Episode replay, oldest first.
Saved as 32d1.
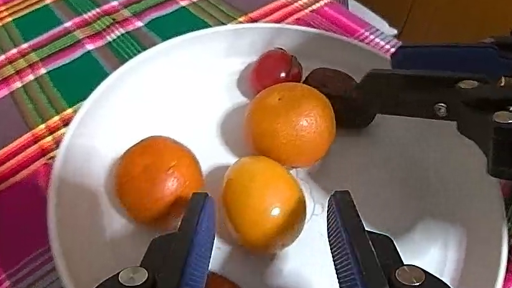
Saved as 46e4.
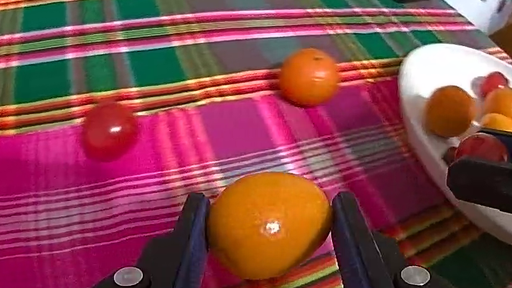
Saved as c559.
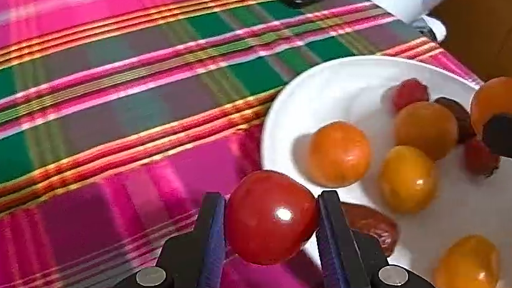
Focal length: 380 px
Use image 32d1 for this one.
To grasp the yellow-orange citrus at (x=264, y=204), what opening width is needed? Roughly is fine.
The yellow-orange citrus at (x=264, y=204) is roughly 3 cm across.
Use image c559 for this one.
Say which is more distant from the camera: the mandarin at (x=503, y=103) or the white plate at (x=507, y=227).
Of the mandarin at (x=503, y=103) and the white plate at (x=507, y=227), the more distant from the viewpoint is the white plate.
